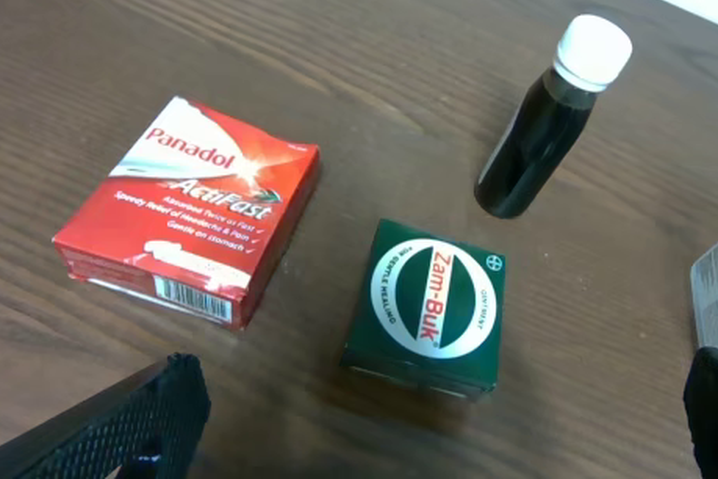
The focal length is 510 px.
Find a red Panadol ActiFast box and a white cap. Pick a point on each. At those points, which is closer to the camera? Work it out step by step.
Red Panadol ActiFast box: pixel (174, 237), depth ≈ 19.4 cm
White cap: pixel (595, 46), depth ≈ 21.8 cm
Comparison: 19.4 < 21.8
Answer: red Panadol ActiFast box
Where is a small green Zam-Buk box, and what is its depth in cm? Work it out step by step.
Location: (424, 332)
Edge pixels: (415, 385), (453, 243)
Span in the image = √((453 - 415)² + (385 - 243)²) = 147 px
Real span ≈ 6.4 cm
Depth = focal length · real span / span in the image = 510 · 6.4 / 147 = 22.2 cm
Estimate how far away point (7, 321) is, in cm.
18.7
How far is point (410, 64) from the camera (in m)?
0.349
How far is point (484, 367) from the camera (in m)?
0.205
